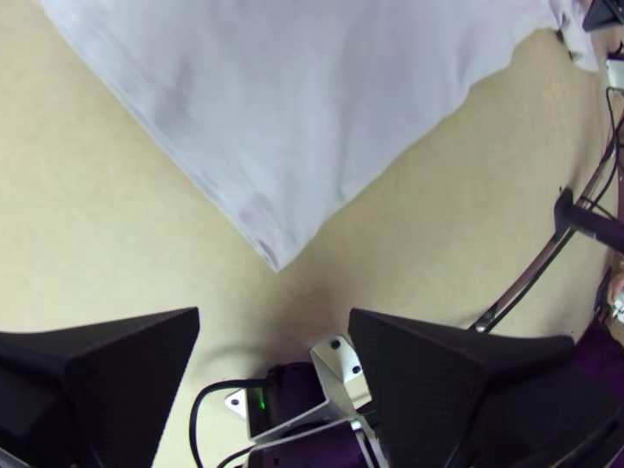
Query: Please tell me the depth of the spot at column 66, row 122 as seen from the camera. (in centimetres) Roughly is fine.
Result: 13 cm
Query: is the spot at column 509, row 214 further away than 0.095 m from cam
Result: yes
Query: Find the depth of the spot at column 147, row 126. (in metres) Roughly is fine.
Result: 0.15 m
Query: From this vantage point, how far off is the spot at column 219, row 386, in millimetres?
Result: 201 mm
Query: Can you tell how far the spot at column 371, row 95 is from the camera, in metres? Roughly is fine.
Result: 0.17 m
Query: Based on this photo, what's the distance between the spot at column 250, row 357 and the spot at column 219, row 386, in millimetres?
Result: 34 mm
